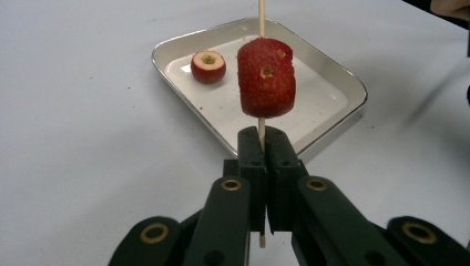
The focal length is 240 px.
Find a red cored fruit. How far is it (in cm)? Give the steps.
Location: (207, 62)
Endpoints: (191, 67), (225, 67)
Size in pixels = 225 - 191 = 34 px
Real size ≈ 2.8 cm
Depth = focal length × real size / size in pixels = 240 × 2.8 / 34 = 19.8 cm
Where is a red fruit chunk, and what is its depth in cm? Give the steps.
Location: (266, 79)
Endpoints: (264, 37), (268, 117)
Size in pixels = √((268 - 264)² + (117 - 37)²) = 80 px
Real size ≈ 2.8 cm
Depth = focal length × real size / size in pixels = 240 × 2.8 / 80 = 8.4 cm
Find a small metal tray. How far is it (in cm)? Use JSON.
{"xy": [331, 92], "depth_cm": 22.9}
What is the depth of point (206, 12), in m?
0.291
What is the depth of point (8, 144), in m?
0.151
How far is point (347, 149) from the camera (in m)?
0.192
